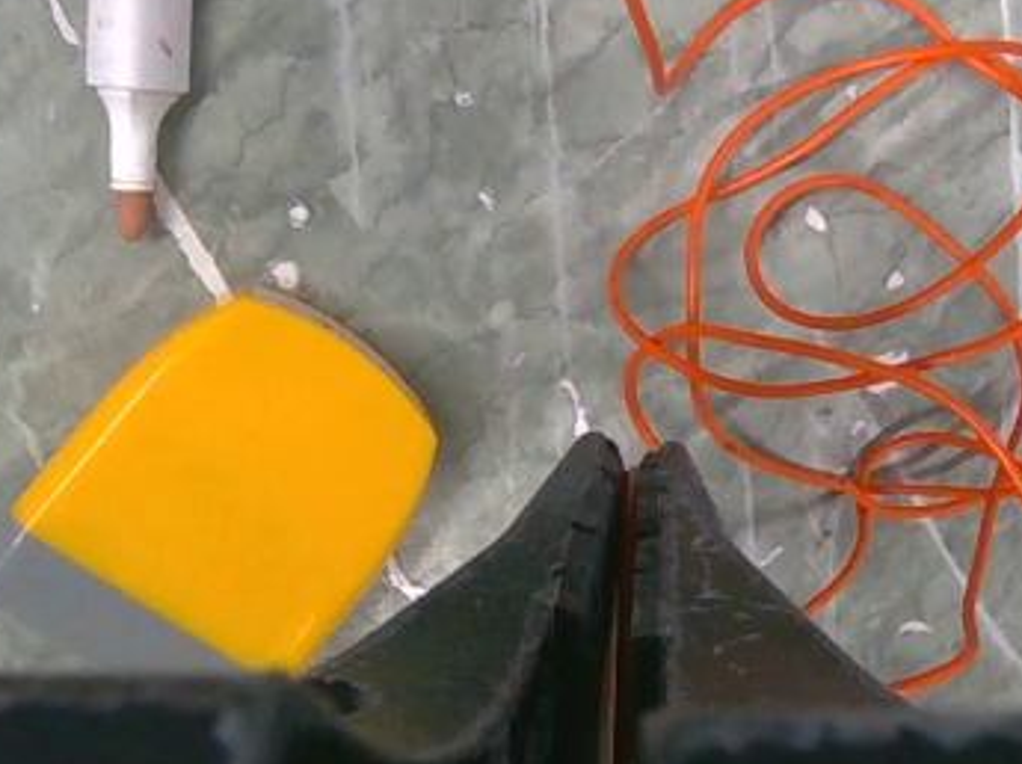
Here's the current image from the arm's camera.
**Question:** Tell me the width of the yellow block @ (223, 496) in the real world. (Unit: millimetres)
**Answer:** The width across the yellow block @ (223, 496) works out to 41 mm.

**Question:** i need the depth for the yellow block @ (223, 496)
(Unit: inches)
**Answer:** The z-distance from the camera to the yellow block @ (223, 496) is 6.5 in.

